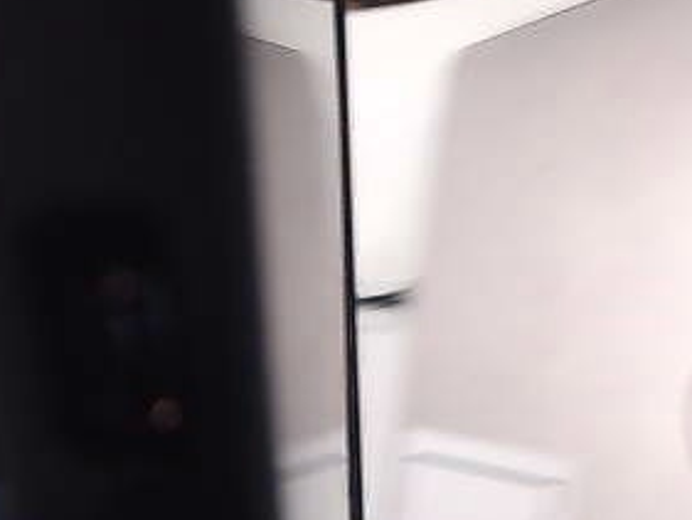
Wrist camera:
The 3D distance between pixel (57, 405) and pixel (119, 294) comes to 7 millimetres.
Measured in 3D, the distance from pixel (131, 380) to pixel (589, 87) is 283 millimetres.
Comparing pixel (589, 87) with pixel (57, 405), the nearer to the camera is pixel (57, 405).
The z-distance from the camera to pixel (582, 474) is 300 millimetres.
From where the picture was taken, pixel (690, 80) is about 290 millimetres away.
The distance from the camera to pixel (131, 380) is 63 millimetres.
